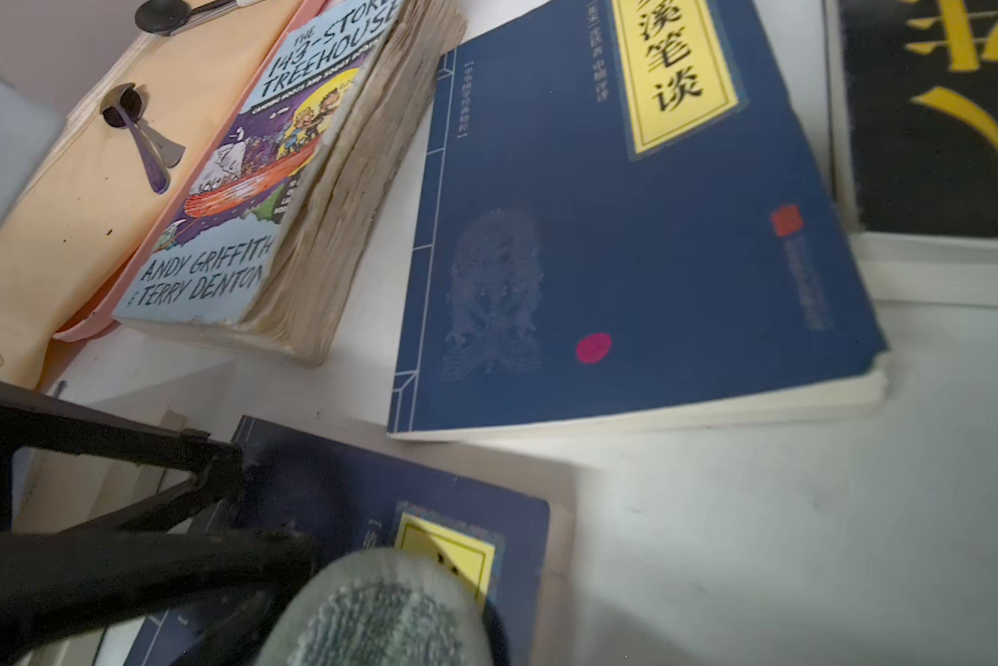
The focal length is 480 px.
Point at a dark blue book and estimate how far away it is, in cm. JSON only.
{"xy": [634, 278], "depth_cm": 11.4}
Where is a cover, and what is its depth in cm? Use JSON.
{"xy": [199, 281], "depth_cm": 18.2}
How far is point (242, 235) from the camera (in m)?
0.180
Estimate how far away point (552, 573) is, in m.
0.106
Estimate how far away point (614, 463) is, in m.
0.106
